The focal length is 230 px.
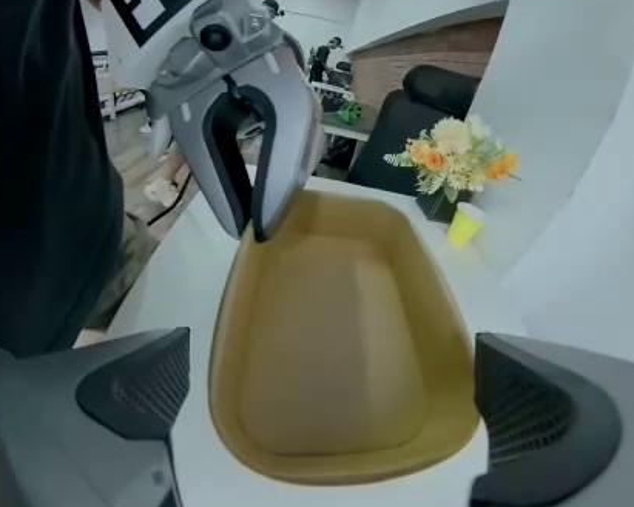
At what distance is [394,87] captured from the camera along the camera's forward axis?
1580 mm

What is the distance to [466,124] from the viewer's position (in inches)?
11.97

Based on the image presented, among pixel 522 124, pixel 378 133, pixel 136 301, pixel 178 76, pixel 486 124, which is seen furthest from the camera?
pixel 378 133

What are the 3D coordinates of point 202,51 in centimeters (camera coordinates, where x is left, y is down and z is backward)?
(6.7, -11.2, -9.5)

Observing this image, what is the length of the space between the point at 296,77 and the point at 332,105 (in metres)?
1.319

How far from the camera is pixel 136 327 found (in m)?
0.225

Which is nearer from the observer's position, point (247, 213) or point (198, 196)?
point (247, 213)

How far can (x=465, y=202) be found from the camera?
0.472 metres

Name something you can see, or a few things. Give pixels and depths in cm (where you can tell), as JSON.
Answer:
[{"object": "small yellow cup", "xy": [463, 230], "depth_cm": 43.8}, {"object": "container", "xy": [347, 341]}]

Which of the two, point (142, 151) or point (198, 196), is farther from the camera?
point (142, 151)

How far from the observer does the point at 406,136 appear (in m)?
0.852

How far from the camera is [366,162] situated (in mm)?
1014

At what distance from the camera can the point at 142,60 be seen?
8.9 cm

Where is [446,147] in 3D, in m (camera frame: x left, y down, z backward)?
(-0.211, -0.169, -0.320)

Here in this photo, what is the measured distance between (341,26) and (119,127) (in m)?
4.378

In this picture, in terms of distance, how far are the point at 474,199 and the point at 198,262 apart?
1.915ft

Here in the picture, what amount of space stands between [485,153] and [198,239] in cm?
48.6

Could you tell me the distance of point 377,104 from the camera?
1988mm
